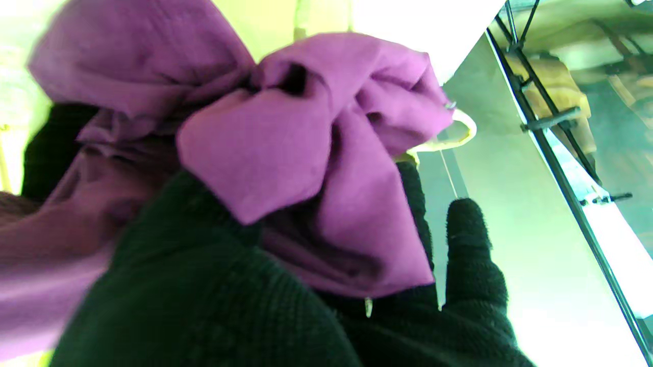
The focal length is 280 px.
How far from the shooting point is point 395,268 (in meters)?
0.087

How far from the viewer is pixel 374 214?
86 mm

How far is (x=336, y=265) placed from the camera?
90 millimetres

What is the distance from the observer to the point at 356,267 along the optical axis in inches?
3.52

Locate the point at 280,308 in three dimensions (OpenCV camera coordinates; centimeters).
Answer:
(-1.0, 2.6, 5.6)

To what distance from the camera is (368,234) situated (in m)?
0.086

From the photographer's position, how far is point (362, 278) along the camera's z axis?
3.50 inches

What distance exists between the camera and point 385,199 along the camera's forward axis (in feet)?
0.282

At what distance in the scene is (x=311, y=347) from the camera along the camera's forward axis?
0.053 metres

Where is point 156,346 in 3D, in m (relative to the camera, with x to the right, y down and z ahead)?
(-0.030, 0.029, 0.047)

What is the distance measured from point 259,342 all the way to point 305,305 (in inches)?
0.46

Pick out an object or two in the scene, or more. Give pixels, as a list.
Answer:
- bunched purple garment [306, 153]

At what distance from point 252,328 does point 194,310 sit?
0.011 meters

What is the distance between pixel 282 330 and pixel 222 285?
15 millimetres
